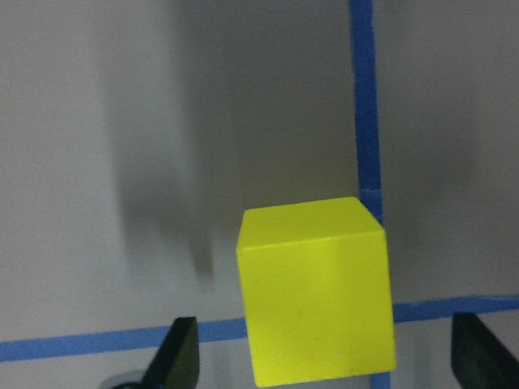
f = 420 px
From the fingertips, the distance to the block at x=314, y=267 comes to 3.5 cm.
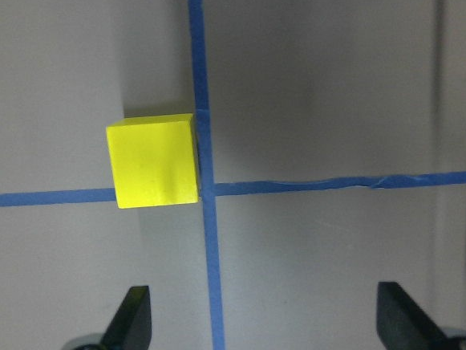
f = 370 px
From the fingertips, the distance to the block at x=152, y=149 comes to 10.7 cm.
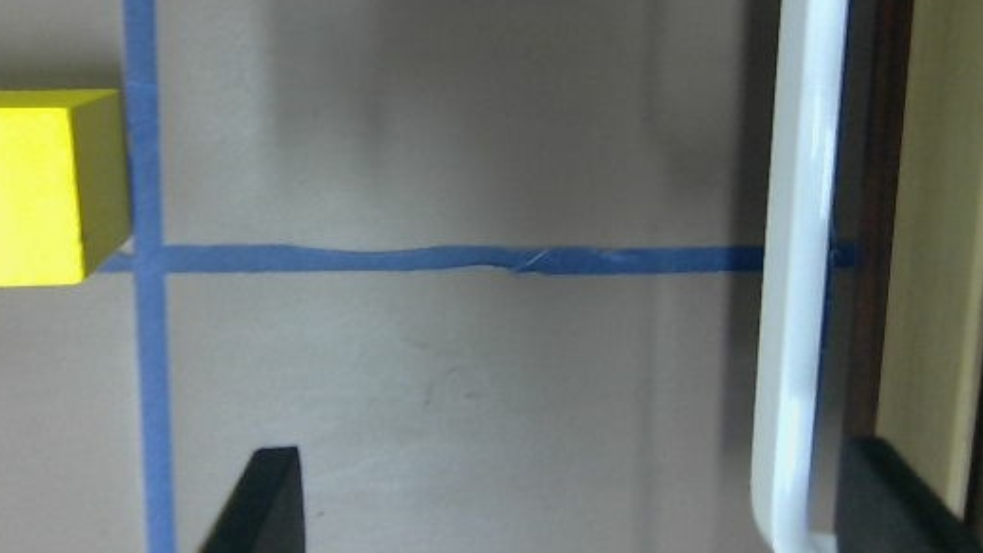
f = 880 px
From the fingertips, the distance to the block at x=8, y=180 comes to 17.6 cm.
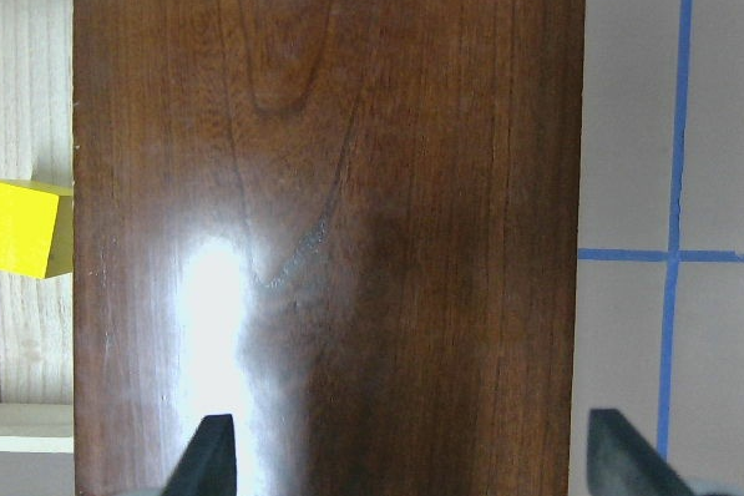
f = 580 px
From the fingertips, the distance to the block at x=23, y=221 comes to 27.4 cm.
